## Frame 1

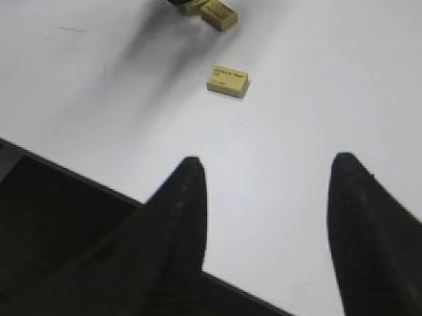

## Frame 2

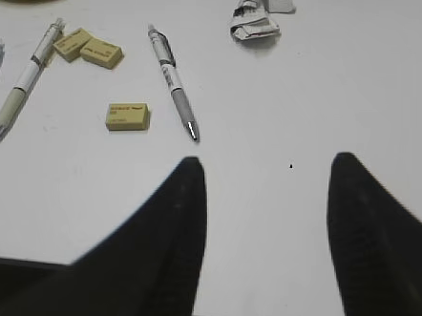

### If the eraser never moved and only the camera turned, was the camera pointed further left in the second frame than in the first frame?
no

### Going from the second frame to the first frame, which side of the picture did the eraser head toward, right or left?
right

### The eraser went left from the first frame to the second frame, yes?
yes

